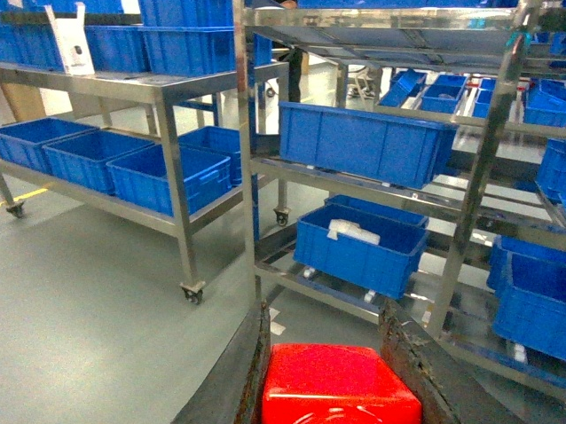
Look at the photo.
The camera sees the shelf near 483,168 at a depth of 2.6 ft.
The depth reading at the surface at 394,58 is 4.0 ft.
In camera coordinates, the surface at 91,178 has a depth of 5.3 ft.
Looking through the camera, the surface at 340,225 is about 4.1 ft away.
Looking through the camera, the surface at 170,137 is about 3.9 ft away.
